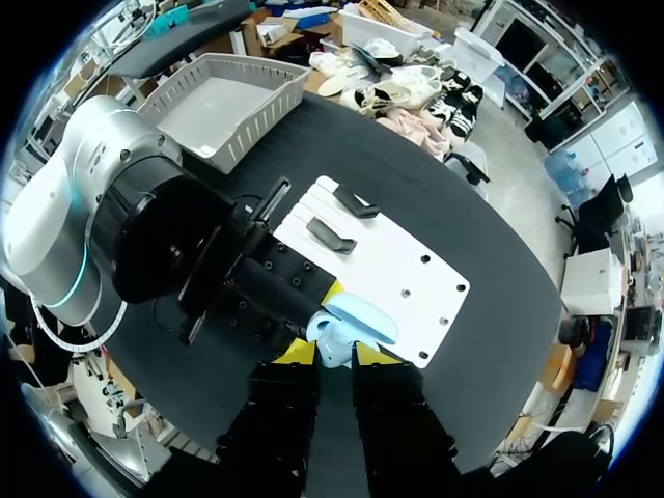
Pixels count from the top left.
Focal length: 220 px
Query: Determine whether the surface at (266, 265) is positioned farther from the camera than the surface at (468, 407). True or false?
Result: false
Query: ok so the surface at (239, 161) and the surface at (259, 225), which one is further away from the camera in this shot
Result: the surface at (239, 161)
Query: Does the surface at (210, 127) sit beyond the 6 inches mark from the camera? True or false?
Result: true
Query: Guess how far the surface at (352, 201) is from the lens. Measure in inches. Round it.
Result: 11 inches
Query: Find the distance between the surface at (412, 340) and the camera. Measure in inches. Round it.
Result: 12 inches
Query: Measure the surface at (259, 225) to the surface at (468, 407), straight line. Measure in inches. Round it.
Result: 18 inches
